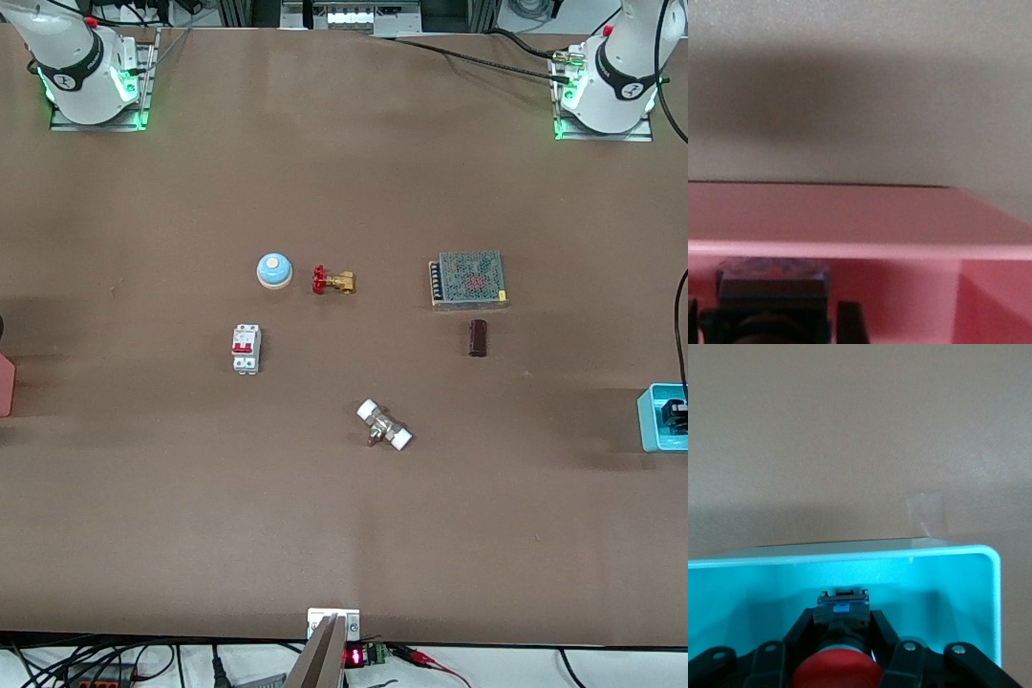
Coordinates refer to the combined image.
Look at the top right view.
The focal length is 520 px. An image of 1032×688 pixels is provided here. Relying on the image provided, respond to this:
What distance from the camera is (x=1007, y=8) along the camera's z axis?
18.3 centimetres

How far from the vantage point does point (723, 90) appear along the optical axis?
17.4cm

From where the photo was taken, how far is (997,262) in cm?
17.8

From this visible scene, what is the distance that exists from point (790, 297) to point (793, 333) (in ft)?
0.035

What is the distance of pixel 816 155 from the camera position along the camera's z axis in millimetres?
185

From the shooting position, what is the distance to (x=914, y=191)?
0.614ft

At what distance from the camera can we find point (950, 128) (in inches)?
7.49

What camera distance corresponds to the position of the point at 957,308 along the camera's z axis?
0.207m

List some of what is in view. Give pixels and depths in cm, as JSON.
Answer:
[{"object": "pink bin", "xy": [1016, 311], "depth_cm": 16.7}]

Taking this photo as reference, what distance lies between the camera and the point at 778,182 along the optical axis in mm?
185

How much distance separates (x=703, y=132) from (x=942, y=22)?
91 mm

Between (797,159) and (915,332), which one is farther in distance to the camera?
(915,332)

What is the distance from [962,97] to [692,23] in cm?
9.7

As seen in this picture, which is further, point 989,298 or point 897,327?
point 897,327

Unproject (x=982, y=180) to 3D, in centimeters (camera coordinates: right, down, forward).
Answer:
(4.5, 0.3, 19.8)

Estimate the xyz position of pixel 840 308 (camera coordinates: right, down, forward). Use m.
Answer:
(-0.006, 0.039, 0.153)

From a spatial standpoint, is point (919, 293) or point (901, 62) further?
point (919, 293)

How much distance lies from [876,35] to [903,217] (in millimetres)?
66
